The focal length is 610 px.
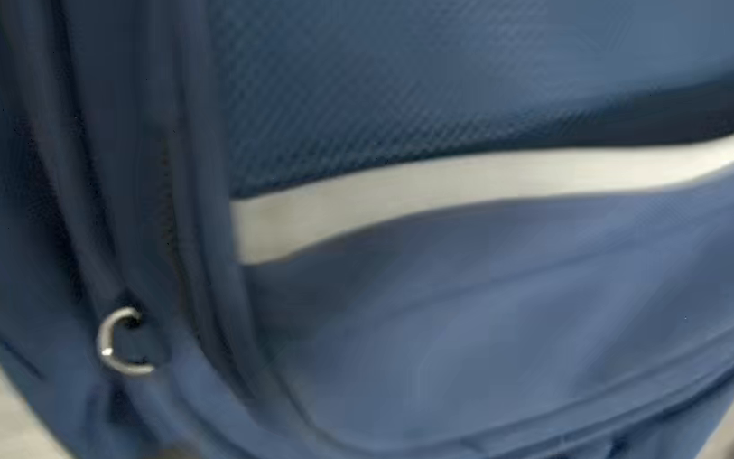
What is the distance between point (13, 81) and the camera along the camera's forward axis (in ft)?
0.430

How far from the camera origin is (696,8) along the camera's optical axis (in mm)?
141

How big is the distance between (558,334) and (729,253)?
2.42 inches

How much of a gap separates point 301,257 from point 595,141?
0.068m

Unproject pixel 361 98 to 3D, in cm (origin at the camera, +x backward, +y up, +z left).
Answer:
(-10.8, 2.2, 0.0)

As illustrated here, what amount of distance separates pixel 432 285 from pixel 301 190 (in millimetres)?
31

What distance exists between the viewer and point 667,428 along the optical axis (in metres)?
0.205

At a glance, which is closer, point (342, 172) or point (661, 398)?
point (342, 172)

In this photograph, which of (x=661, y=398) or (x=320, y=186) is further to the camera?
(x=661, y=398)

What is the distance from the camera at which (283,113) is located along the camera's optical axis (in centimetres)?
10.4

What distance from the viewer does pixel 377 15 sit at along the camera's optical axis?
107mm

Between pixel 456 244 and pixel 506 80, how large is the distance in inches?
1.28

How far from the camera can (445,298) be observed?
120 millimetres

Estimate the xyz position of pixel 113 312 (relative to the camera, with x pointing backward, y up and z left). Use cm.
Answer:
(-12.6, -1.4, 4.7)

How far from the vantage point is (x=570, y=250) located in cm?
13.0

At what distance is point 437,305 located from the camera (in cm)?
12.0

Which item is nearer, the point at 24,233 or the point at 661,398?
the point at 24,233

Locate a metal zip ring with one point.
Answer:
(127, 341)
